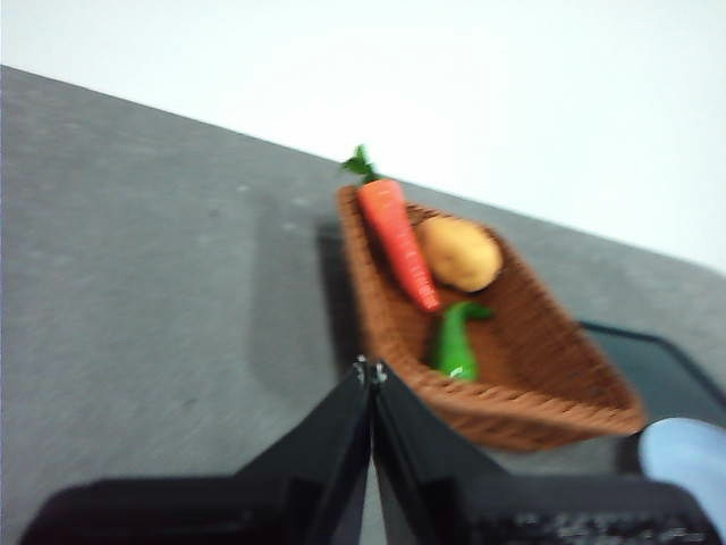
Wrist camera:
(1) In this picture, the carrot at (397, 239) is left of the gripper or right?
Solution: Right
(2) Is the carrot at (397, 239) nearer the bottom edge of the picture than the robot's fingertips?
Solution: No
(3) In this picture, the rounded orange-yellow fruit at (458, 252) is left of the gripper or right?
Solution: Right
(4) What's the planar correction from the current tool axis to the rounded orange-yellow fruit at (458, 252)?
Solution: 8.1 cm right; 8.0 cm down
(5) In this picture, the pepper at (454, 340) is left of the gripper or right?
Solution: Right
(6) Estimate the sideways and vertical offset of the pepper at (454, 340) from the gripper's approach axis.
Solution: 5.9 cm right; 10.6 cm down
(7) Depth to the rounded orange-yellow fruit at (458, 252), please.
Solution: 48.5 cm
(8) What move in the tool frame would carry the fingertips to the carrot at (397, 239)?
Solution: 2.2 cm right; 6.2 cm down; 34.1 cm forward
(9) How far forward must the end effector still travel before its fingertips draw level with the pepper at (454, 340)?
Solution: 22.9 cm
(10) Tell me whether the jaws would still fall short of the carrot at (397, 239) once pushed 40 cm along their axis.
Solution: No
